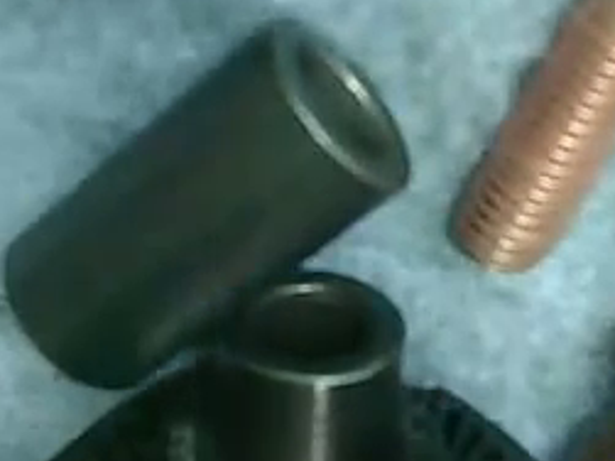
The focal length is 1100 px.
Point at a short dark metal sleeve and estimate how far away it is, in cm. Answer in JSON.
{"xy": [280, 145], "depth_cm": 8.7}
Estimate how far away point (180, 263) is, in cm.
9.3
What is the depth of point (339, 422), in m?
0.099
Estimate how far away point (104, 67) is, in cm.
10.0
